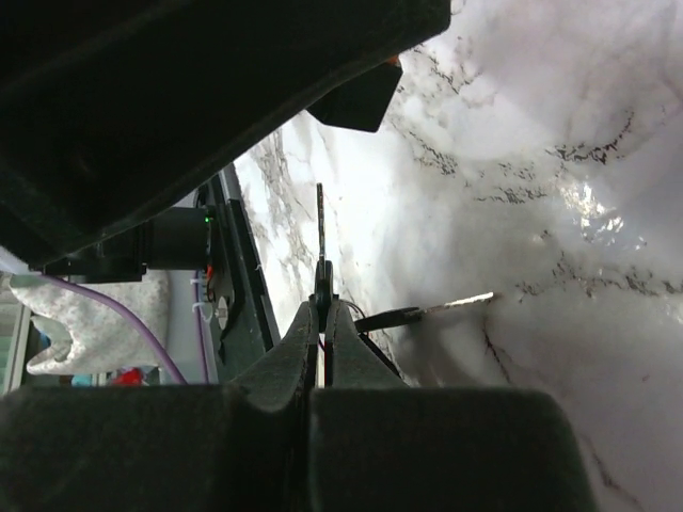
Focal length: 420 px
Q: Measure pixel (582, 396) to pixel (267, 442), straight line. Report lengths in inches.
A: 3 inches.
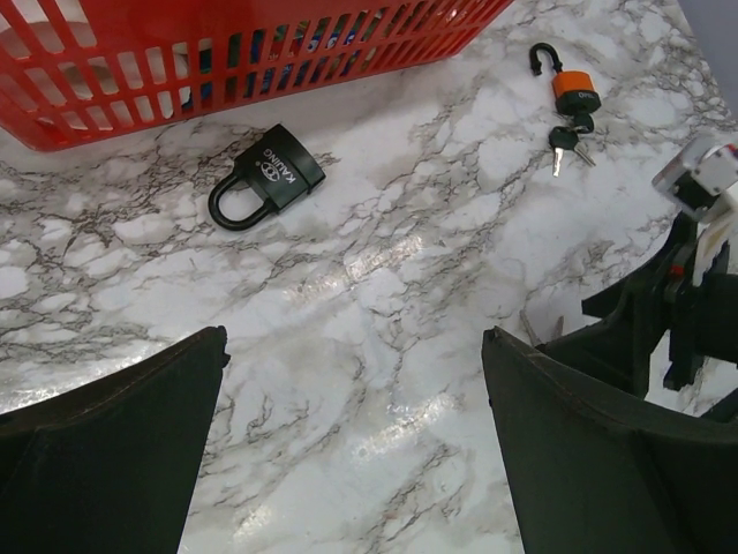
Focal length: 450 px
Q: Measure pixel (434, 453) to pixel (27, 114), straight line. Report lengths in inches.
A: 14 inches.
